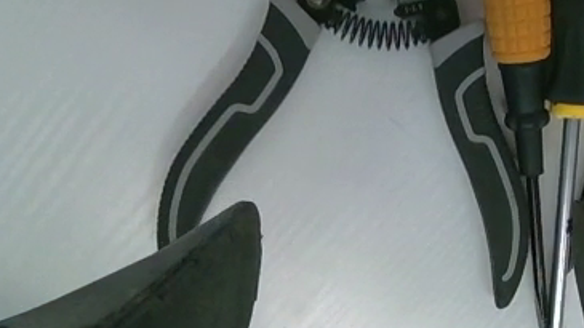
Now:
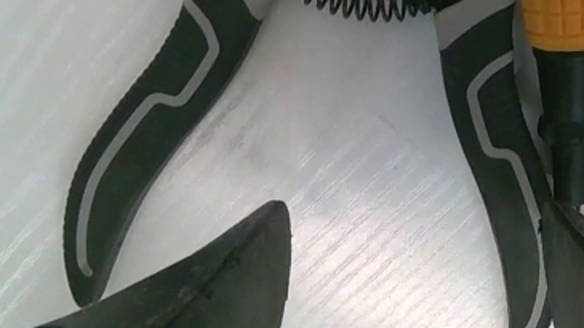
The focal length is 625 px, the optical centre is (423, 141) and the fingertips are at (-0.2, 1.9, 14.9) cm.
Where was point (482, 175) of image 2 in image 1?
[467, 156]
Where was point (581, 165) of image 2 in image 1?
[536, 144]
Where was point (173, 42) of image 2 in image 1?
[249, 67]
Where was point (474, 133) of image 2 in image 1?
[460, 125]
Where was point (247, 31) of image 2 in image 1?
[302, 57]
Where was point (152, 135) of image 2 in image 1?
[232, 135]
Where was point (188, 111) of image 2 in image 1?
[259, 116]
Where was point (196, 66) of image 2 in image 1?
[265, 83]
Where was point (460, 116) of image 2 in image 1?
[449, 112]
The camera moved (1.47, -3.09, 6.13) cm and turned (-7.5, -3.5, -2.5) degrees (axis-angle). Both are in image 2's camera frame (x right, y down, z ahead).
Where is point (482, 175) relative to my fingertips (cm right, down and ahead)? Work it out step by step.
In image 1: (467, 156)
Lens distortion: small
Corrected for the turn = (467, 156) rotated by (7.5, 3.5, 2.5) degrees = (507, 77)
Parallax in y = 77 − 175 = -98 px
Pixels from centre = 77 − 141 = -64 px
Depth = (focal length × move down − pixels from centre × move ahead) ÷ parallax = (625 × (-3.09) − (-64) × 6.13) ÷ (-98) = (-1931.25 − (-392.32)) ÷ (-98) = -1538.93 ÷ (-98) = 15.7 cm
Right of the camera = (x − centre x) × depth ÷ focal length = (482 − 423) × 15.7 ÷ 625 = 1.5 cm
Down from the camera = (y − centre y) × depth ÷ focal length = (175 − 141) × 15.7 ÷ 625 = 0.9 cm
Offset = (right, down, depth) − fingertips = (1.5, 0.9, 15.7) − (-0.2, 1.9, 14.9) = (1.7, -1.0, 0.8) cm
Between the fingers? maybe
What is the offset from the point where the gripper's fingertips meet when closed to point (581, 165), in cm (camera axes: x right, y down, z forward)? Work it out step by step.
In image 1: (536, 144)
Lens distortion: small
Corrected for the turn = (536, 144) rotated by (7.5, 3.5, 2.5) degrees = (579, 67)
Parallax in y = 67 − 165 = -98 px
Pixels from centre = 67 − 141 = -74 px
Depth = (focal length × move down − pixels from centre × move ahead) ÷ parallax = (625 × (-3.09) − (-74) × 6.13) ÷ (-98) = (-1931.25 − (-453.62)) ÷ (-98) = -1477.63 ÷ (-98) = 15.1 cm
Right of the camera = (x − centre x) × depth ÷ focal length = (581 − 423) × 15.1 ÷ 625 = 3.8 cm
Down from the camera = (y − centre y) × depth ÷ focal length = (165 − 141) × 15.1 ÷ 625 = 0.6 cm
Offset = (right, down, depth) − fingertips = (3.8, 0.6, 15.1) − (-0.2, 1.9, 14.9) = (4.0, -1.3, 0.2) cm
Between the fingers? maybe
